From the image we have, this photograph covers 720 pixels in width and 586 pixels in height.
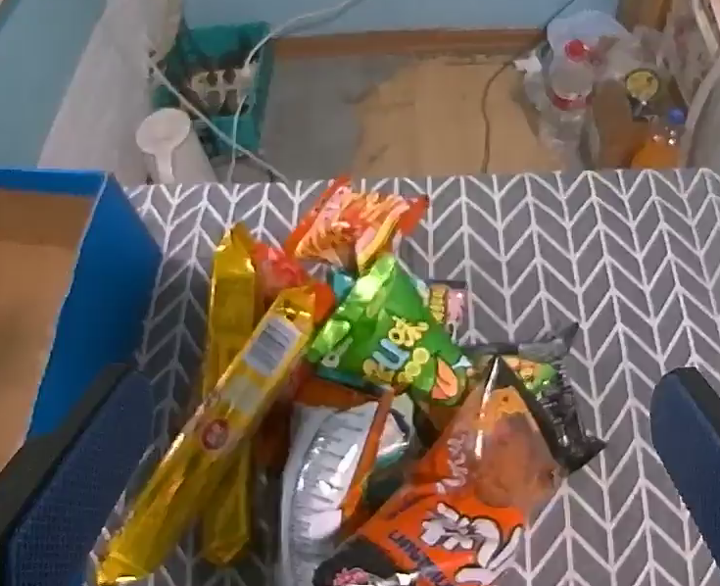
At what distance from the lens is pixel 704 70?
977 mm

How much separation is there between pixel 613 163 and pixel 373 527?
1.123 meters

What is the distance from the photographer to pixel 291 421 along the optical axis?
14.25 inches

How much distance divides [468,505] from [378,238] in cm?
19.4

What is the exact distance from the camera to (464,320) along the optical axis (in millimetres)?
430

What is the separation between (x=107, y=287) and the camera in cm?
39.2

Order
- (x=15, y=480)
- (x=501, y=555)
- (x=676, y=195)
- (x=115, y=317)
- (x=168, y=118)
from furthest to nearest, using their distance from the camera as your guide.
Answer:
(x=168, y=118) > (x=676, y=195) > (x=115, y=317) > (x=501, y=555) > (x=15, y=480)

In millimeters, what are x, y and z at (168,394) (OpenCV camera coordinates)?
(-140, 77, 426)

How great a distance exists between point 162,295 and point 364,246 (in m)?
0.173

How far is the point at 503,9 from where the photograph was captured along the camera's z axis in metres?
1.400

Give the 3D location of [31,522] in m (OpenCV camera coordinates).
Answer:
(-0.047, 0.034, 0.073)

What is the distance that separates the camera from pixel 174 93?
1396 mm

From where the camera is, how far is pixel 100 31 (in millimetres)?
1081

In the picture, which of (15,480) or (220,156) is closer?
(15,480)

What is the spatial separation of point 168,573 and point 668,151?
1.111m

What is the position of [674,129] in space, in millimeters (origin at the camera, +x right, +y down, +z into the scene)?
(614, -305, 1035)

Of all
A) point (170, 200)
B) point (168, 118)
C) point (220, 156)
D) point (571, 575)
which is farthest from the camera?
point (220, 156)

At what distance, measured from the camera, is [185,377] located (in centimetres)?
43.0

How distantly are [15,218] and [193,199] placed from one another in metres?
0.161

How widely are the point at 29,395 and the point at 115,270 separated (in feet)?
0.456

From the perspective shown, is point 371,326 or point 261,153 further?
point 261,153

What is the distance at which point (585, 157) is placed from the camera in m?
1.306
